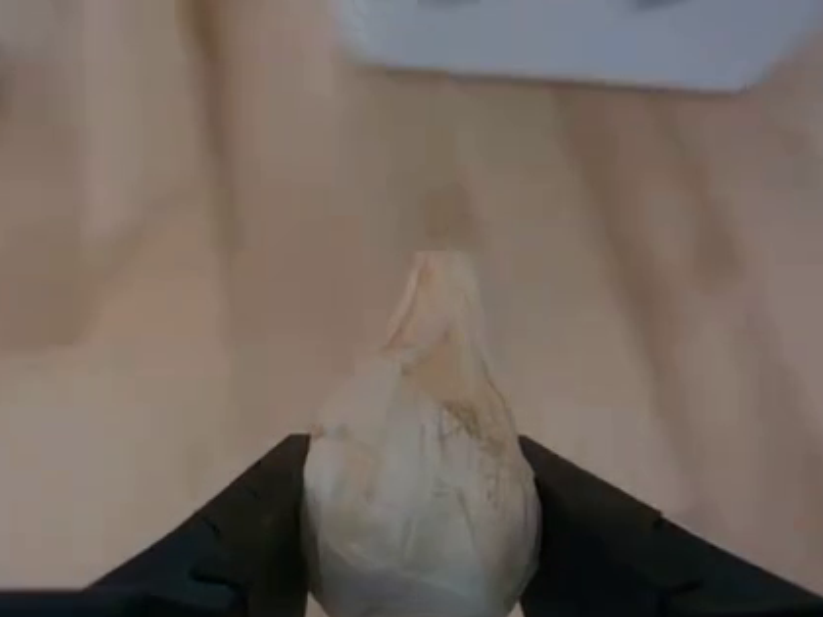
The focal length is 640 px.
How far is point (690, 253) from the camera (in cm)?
22.5
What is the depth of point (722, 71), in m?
0.243
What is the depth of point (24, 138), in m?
0.233
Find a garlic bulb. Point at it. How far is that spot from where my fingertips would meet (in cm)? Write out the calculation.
Where the fingertips would meet: pixel (418, 469), depth: about 11.0 cm
Garlic bulb: pixel (422, 510), depth: about 8.2 cm
Forward = object depth - fingertip depth = 8.2 - 11.0 = -2.8 cm
Right of the fingertips: about -0.2 cm
Down from the fingertips: about 0.1 cm
Straight-line distance = sqrt(forward^2 + right^2 + down^2) = sqrt((-2.8)^2 + (-0.2)^2 + 0.1^2) = 2.8 cm
